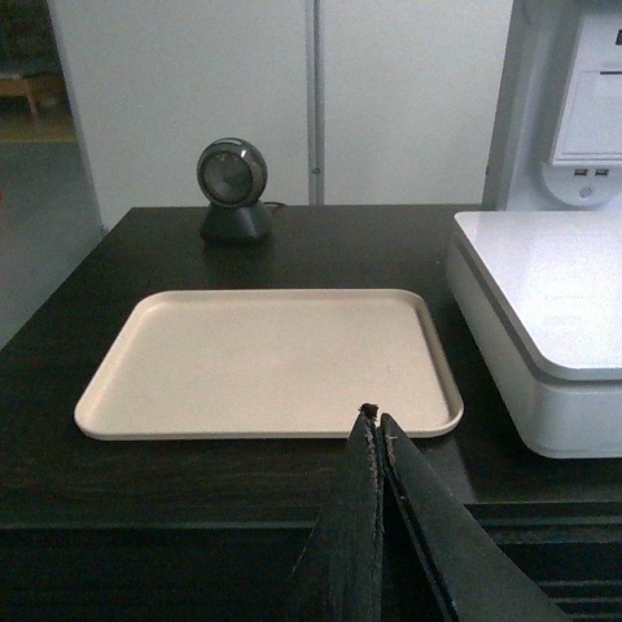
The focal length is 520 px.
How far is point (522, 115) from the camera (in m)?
0.587
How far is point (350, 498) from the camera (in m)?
0.076
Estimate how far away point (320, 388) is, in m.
0.442
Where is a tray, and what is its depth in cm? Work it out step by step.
Pixel: (242, 363)
Edge pixels: (101, 366), (447, 362)
Size in pixels = √((447 - 101)² + (366 - 362)²) = 346 px
Real size ≈ 30.5 cm
Depth = focal length × real size / size in pixels = 520 × 30.5 / 346 = 45.8 cm
